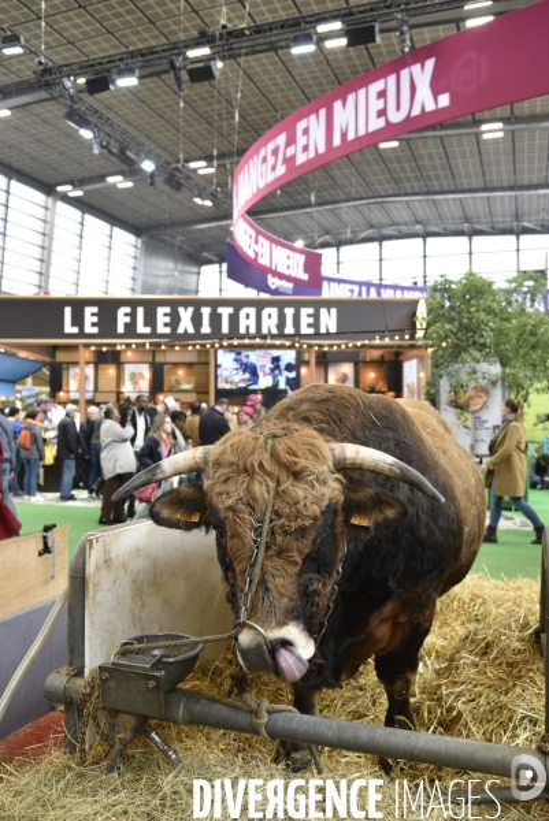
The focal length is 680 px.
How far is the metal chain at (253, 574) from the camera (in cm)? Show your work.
Endpoints: (256, 519), (243, 623)
Real span ≈ 29.3 cm
Apparent span = √((256 − 243)² + (623 − 519)²) = 105 px
Depth = focal length × real span ÷ apparent span = 680 × 29.3 ÷ 105 = 189.8 cm
